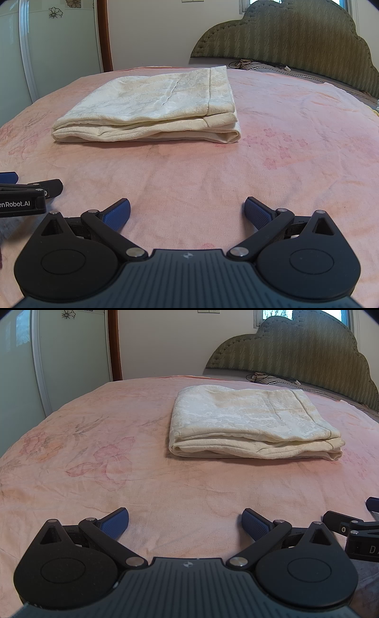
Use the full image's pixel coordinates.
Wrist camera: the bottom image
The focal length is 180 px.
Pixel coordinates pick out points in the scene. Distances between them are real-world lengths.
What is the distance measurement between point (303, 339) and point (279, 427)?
146.1 cm

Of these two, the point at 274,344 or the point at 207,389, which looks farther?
the point at 274,344

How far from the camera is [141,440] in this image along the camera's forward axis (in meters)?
0.237

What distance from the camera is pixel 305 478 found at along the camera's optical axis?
182 mm

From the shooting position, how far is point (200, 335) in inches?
42.01

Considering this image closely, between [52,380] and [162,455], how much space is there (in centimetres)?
92.3

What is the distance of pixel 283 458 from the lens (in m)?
0.214

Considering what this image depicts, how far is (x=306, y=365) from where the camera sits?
1.052 meters

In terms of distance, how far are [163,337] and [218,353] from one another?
1.486ft

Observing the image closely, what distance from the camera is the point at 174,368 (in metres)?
1.270

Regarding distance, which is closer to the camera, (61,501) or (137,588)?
(137,588)

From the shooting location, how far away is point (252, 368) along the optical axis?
118.0cm

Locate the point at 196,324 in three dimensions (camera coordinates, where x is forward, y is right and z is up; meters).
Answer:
(1.012, 0.065, 1.096)

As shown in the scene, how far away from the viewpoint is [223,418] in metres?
0.228

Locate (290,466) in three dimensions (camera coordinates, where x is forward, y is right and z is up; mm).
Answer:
(200, 132, 2)

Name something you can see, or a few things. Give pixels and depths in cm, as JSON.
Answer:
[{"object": "pants", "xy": [253, 428], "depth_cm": 19.2}, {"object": "bedspread", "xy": [117, 457], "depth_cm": 20.4}]

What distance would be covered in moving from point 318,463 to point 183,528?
21.5cm

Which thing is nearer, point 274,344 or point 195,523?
point 195,523
